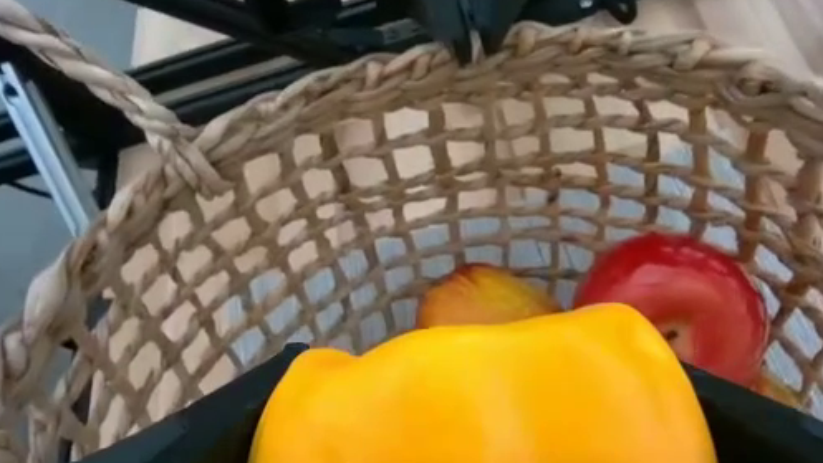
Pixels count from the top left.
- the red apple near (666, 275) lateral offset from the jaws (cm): 8.6 right
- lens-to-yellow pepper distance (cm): 6.8
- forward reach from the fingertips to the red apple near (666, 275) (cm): 10.5
